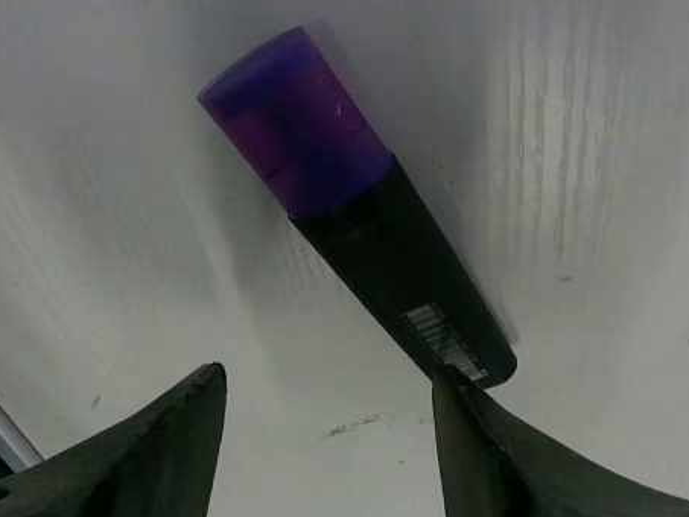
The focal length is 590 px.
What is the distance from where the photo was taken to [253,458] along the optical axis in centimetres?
21.3

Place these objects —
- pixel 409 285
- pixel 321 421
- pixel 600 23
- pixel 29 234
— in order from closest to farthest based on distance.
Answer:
pixel 600 23
pixel 409 285
pixel 29 234
pixel 321 421

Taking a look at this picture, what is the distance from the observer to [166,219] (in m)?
0.156

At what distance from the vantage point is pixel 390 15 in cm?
12.1

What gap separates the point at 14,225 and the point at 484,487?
138mm

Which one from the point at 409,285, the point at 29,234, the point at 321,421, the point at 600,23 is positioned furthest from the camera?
the point at 321,421

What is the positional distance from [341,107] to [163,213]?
6.1 centimetres

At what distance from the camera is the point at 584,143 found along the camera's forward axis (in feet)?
0.433

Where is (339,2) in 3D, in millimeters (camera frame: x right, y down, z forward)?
(-1, -51, 121)

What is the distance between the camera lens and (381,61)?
4.99 inches

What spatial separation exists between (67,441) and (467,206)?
171 mm

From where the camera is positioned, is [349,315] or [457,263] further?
[349,315]

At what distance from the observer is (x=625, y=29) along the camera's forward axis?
0.117m

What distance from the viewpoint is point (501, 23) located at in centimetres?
12.0

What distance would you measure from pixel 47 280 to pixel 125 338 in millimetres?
28

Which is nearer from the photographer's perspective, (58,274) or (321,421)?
(58,274)

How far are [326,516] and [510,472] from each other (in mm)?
167

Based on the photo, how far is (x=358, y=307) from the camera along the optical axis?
0.167 metres

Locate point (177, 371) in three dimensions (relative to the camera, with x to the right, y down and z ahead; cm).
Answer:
(-5.3, 3.6, 19.0)

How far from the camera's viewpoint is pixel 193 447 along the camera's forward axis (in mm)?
118

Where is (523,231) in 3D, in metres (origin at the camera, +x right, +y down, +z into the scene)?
(0.045, -0.007, 0.147)

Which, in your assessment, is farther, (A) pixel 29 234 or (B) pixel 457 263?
(A) pixel 29 234

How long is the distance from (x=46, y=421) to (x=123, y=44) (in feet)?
0.475
